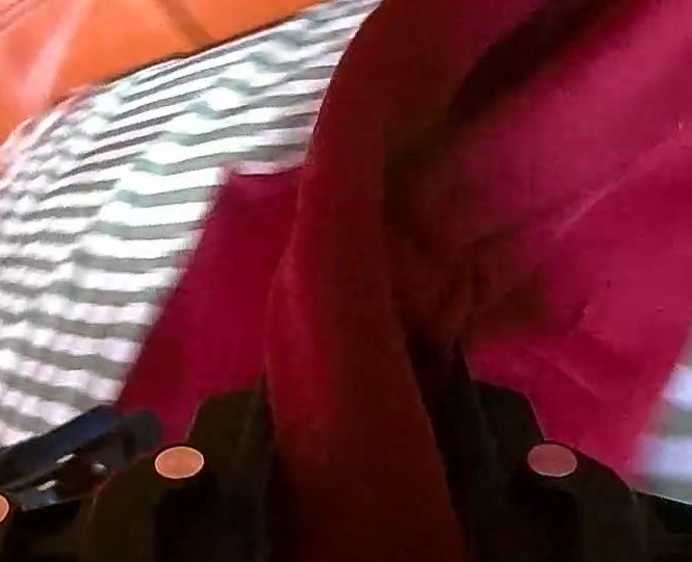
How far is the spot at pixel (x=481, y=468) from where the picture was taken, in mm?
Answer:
Approx. 83 mm.
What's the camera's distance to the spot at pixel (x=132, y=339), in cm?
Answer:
Approx. 43.4 cm.
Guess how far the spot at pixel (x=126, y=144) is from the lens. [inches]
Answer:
Approx. 24.3 in.
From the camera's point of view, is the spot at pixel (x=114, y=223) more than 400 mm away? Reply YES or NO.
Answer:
YES.
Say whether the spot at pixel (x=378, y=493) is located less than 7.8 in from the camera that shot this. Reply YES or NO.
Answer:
YES.
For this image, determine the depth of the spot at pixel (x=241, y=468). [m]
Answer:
Approx. 0.086 m.
